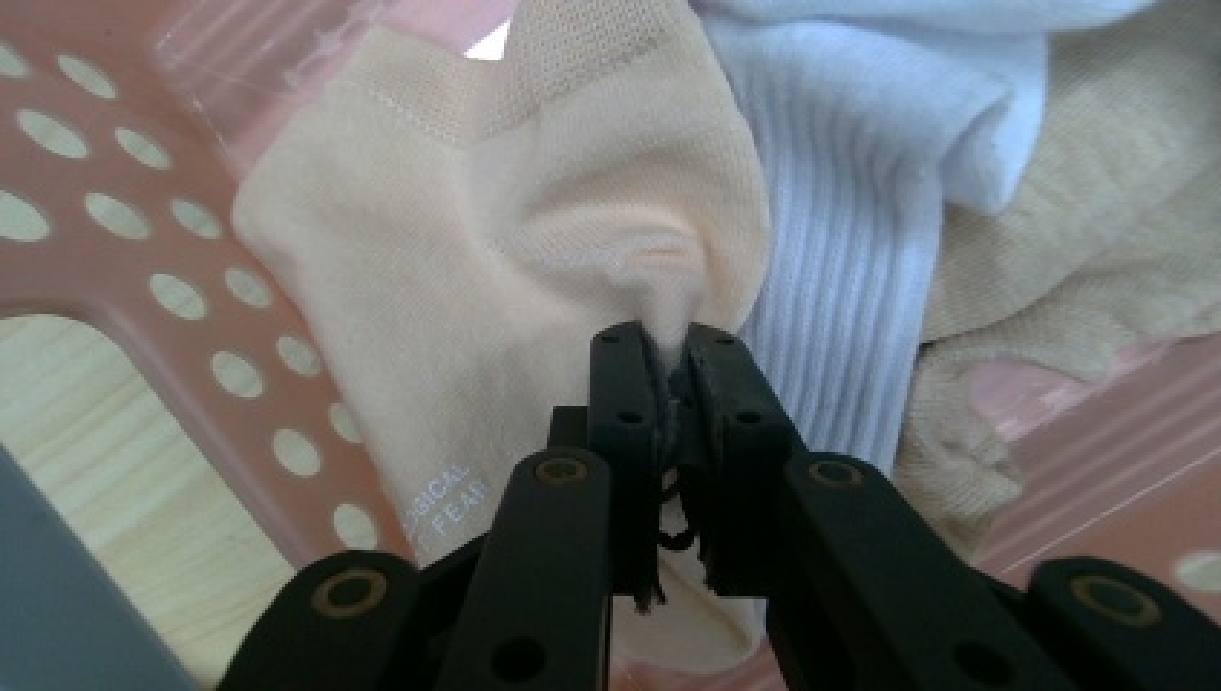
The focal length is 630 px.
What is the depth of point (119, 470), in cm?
14.6
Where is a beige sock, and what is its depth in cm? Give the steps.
Location: (493, 208)
Edges: (319, 342), (735, 112)
Span in pixels = sqrt((735 - 319)**2 + (342 - 112)**2) = 475 px
Real span ~ 7.7 cm
Depth = focal length * real span / span in pixels = 630 * 7.7 / 475 = 10.2 cm
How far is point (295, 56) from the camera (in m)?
0.125
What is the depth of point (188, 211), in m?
0.109
